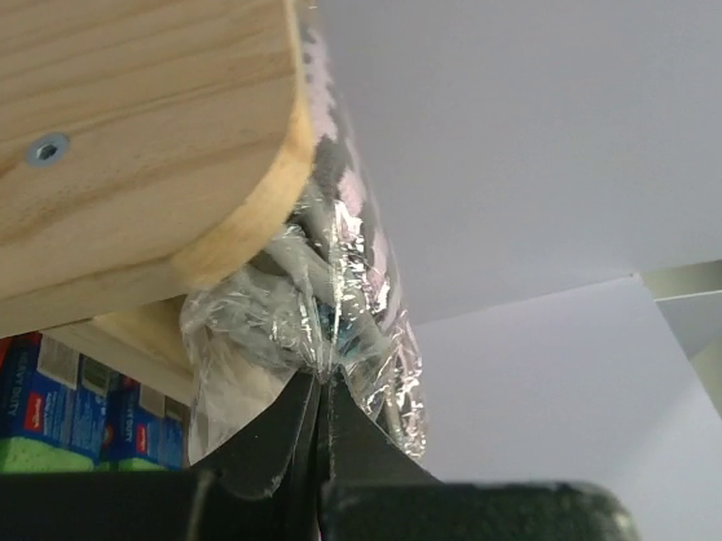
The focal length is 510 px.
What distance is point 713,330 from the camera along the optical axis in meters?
1.13

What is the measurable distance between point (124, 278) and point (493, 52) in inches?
17.46

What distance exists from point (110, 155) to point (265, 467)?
73 millimetres

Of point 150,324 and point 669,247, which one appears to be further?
point 669,247

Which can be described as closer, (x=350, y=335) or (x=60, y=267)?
(x=60, y=267)

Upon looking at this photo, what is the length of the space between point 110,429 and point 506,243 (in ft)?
1.85

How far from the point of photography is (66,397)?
0.30 metres

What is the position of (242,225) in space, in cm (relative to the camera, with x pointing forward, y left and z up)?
(9.6, 2.3, 0.8)

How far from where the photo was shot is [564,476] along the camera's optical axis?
2.454 ft

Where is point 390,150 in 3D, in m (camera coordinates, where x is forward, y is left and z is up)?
(0.543, -0.031, 0.127)

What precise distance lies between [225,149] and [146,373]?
0.224 feet

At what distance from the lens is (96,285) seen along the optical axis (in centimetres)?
9.4

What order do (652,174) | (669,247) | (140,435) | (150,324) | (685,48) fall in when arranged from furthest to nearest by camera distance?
(669,247)
(652,174)
(685,48)
(140,435)
(150,324)

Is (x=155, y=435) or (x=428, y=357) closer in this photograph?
(x=155, y=435)

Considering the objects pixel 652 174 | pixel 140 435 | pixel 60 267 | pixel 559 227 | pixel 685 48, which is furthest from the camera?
pixel 559 227

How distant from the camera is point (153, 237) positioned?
0.305 feet

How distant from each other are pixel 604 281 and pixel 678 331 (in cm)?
35.4

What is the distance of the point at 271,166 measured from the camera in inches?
3.80

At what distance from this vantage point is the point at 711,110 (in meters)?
0.56

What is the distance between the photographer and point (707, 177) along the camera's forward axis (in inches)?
26.46

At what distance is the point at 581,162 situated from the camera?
23.84 inches

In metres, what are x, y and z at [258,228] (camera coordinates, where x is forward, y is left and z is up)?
(0.101, 0.021, 0.008)

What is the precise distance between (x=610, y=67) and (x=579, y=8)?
0.280 feet
